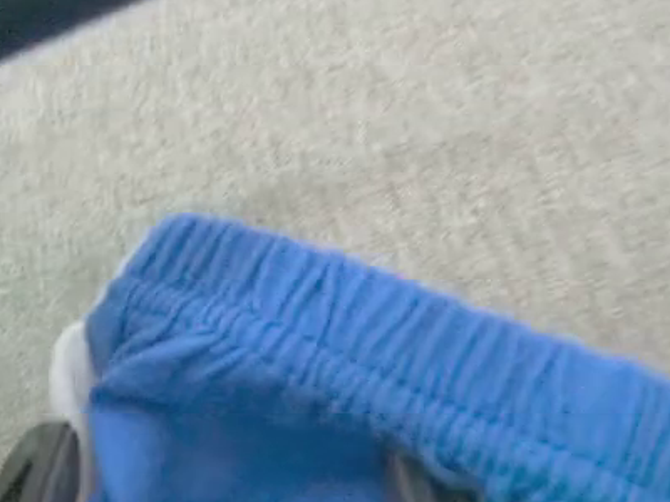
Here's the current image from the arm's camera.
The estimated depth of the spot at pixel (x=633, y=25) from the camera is 18cm.
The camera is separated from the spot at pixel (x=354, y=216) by 15cm.
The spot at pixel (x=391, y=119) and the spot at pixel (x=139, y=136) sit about 5cm from each other.
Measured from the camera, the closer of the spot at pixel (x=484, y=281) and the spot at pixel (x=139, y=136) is the spot at pixel (x=484, y=281).
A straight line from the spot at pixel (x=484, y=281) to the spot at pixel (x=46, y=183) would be 9cm long.
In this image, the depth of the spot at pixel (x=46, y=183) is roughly 16cm.
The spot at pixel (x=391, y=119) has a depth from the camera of 16cm.
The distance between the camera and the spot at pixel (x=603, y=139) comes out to 16cm.
